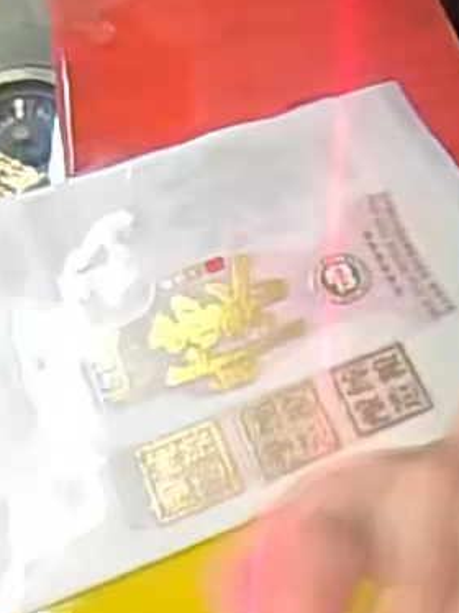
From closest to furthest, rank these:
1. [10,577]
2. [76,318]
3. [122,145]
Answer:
[10,577], [76,318], [122,145]

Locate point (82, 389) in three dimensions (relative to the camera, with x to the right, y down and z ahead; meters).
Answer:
(-0.061, 0.035, 0.443)

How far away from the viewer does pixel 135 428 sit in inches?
17.07

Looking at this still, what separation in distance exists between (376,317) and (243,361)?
0.061 meters

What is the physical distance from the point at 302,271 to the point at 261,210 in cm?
4.0

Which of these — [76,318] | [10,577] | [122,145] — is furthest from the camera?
[122,145]

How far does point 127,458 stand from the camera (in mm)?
428

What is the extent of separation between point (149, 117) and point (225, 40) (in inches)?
2.63

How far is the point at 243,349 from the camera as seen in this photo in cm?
44.2

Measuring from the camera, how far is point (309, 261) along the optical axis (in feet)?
1.525

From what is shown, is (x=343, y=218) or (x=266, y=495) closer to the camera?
(x=266, y=495)

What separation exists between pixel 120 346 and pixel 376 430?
0.388ft

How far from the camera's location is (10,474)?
42.9 centimetres

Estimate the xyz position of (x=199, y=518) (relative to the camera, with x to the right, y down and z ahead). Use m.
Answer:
(-0.011, 0.083, 0.408)

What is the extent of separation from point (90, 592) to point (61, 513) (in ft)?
0.116

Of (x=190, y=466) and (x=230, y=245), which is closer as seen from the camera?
(x=190, y=466)

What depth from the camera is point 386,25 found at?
1.840 ft

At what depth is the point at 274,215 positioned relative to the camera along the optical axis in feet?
1.577

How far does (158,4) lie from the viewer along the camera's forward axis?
1.890 ft

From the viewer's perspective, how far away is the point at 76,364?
45.0cm

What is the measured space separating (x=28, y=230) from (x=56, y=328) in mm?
64

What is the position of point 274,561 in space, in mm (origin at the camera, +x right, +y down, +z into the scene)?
(11, 58, 237)

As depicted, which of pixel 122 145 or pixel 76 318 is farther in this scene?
pixel 122 145
